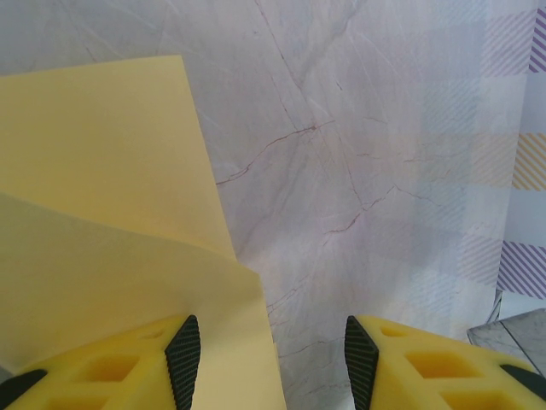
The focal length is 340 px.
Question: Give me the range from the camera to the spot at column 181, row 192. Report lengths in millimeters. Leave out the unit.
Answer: 89

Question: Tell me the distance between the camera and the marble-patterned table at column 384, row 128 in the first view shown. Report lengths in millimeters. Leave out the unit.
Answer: 168

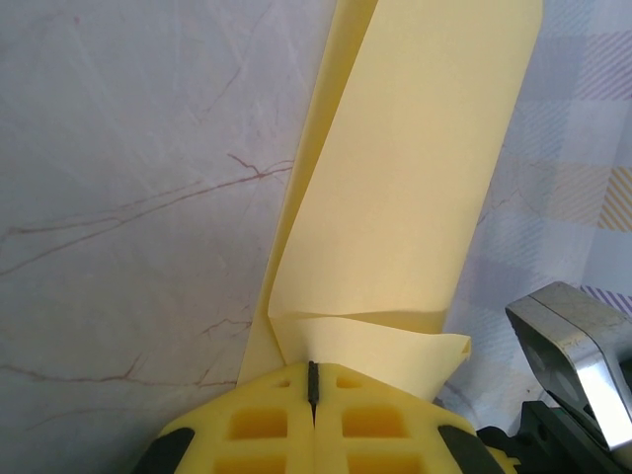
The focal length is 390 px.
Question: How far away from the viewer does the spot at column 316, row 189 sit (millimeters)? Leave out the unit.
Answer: 82

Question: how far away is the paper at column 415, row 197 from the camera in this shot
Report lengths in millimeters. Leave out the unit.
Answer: 113

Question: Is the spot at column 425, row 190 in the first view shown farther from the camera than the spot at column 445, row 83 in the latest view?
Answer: Yes.

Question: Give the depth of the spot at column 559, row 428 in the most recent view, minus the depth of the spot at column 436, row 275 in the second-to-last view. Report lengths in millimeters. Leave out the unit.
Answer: -112

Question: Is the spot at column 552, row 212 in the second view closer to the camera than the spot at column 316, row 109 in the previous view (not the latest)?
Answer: No.

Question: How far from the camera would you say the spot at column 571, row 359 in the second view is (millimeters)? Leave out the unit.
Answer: 123

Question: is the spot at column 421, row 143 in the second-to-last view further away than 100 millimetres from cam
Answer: Yes.

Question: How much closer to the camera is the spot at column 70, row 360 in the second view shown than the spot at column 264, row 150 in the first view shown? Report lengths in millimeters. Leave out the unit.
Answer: 56

